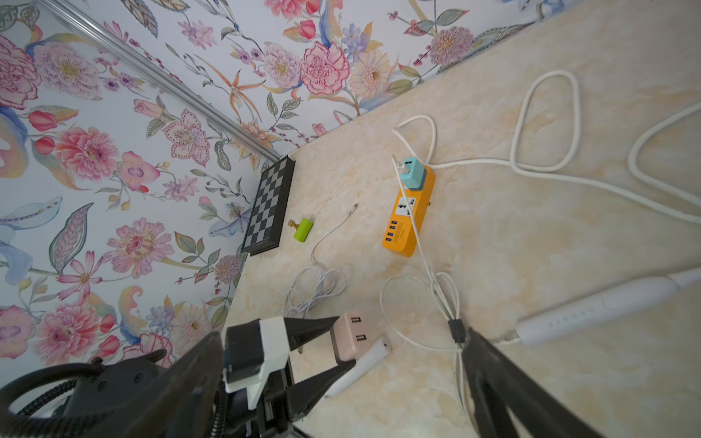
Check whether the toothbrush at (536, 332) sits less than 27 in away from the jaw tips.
Yes.
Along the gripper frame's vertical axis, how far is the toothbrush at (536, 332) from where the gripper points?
6.0 in down.
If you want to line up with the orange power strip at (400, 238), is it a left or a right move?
Right.
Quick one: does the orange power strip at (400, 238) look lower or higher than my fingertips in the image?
Higher.
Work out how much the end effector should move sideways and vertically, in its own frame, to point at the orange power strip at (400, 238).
3.8 in right; 5.6 in down.
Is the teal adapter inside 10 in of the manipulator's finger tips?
No.
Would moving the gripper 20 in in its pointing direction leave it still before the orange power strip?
No.
